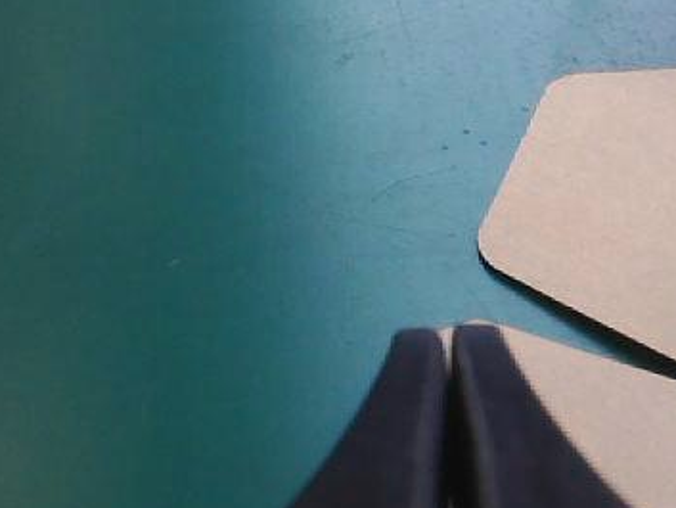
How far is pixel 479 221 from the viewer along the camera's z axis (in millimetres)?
368

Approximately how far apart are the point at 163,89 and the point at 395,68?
10.7 centimetres

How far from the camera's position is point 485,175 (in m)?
0.384

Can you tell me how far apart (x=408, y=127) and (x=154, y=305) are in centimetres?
13.1

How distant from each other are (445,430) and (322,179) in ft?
0.983

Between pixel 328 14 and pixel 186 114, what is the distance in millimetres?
95

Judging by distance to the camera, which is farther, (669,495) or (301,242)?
(301,242)

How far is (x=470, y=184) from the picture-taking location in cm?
38.2

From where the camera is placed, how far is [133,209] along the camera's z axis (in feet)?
1.278

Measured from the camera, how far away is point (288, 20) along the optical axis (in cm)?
47.0

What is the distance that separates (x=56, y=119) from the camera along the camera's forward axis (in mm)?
432

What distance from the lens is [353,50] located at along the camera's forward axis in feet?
1.471

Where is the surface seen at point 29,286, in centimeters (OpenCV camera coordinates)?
(-11.2, 1.1, 36.8)

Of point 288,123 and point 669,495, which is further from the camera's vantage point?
point 288,123

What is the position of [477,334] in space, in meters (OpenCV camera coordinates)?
(0.017, 0.010, 0.113)

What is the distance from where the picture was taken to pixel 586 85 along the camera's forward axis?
41.6 cm

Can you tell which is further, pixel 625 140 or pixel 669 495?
pixel 625 140

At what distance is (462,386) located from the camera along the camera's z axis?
0.100m

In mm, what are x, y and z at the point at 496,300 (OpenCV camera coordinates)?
(57, 17, 342)

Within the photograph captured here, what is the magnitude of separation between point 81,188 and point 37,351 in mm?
80

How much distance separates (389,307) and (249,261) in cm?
5.8
